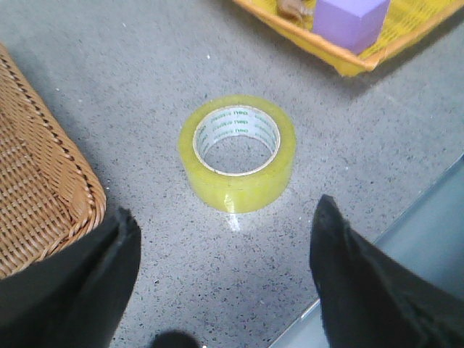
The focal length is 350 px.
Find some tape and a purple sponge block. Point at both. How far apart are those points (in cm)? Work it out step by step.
Tape: at (235, 115), depth ≈ 36.5 cm
Purple sponge block: at (350, 23), depth ≈ 38.5 cm
Gap across the image ≈ 15.9 cm
Depth gap = 38.5 − 36.5 = 2.0 cm
Distance = √(gap across the image² + depth gap²) = √(15.9² + 2.0²) = 16.0 cm
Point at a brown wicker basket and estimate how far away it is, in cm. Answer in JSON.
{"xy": [52, 195], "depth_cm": 34.9}
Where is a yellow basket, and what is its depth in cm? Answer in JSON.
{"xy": [411, 18], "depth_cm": 46.4}
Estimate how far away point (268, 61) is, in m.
0.451
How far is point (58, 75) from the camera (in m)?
0.463
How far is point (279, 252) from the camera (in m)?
0.321
